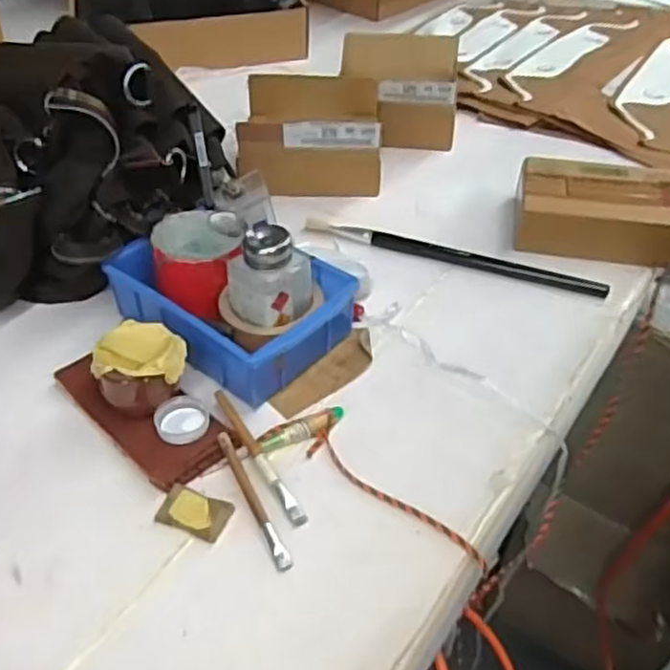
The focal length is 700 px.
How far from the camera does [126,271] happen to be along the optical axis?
1.972ft

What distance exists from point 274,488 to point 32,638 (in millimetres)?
177

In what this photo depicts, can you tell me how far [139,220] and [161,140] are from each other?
80mm

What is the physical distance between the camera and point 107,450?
0.521 metres

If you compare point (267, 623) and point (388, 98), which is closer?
point (267, 623)

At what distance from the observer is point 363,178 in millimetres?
794

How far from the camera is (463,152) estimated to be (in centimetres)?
88.1

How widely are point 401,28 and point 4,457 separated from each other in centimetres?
97.6

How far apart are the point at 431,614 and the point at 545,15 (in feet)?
3.377

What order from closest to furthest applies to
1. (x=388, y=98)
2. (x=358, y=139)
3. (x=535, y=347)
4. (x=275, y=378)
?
(x=275, y=378)
(x=535, y=347)
(x=358, y=139)
(x=388, y=98)

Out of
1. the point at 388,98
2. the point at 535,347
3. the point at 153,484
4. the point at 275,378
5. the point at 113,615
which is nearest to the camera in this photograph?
the point at 113,615

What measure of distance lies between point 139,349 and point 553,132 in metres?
0.628

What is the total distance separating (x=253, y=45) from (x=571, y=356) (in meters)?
0.696

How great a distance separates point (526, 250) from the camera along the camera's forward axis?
28.36 inches

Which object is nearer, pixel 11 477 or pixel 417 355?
pixel 11 477

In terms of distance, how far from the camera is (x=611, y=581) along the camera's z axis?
0.961 meters

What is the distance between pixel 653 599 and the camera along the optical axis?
940 mm

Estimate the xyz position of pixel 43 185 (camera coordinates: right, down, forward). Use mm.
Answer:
(-251, -128, 584)

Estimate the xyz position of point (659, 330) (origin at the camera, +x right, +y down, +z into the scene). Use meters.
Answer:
(0.323, -0.006, 0.727)

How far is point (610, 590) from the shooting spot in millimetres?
959

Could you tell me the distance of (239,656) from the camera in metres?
0.422

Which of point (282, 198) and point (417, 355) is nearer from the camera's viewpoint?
point (417, 355)

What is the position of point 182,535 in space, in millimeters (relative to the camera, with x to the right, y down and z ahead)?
(-104, 135, 474)
